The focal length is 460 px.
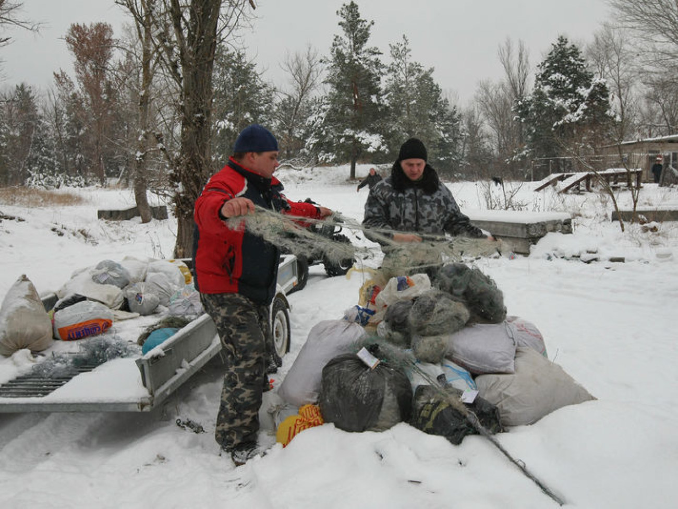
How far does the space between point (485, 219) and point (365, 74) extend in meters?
23.1

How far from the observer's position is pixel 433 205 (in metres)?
3.83

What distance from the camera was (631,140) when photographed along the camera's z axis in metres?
10.4

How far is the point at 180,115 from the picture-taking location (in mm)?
6402

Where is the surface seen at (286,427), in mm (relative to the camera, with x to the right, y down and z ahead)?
(-313, 1020, 2701)

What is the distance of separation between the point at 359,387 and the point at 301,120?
34.4m

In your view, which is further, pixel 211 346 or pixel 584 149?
pixel 584 149

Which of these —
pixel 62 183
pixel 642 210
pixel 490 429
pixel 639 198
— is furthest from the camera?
pixel 62 183

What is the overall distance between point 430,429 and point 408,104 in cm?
2976

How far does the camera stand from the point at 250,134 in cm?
269

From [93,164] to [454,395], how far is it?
44.2 meters

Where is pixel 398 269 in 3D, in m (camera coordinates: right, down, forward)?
(0.46, 0.12, 3.57)

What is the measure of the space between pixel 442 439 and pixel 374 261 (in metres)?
2.02

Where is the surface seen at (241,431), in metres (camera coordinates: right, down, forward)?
(-0.58, 1.04, 2.69)

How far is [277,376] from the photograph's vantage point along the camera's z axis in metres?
3.88

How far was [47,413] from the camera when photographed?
3275 mm

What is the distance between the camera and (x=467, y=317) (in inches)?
123

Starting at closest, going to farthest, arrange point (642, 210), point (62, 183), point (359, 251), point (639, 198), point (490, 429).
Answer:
1. point (490, 429)
2. point (359, 251)
3. point (642, 210)
4. point (639, 198)
5. point (62, 183)

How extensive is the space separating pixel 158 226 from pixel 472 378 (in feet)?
47.9

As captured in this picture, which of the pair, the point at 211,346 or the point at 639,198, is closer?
the point at 211,346

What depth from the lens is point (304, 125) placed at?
109 feet

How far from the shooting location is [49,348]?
3.87m
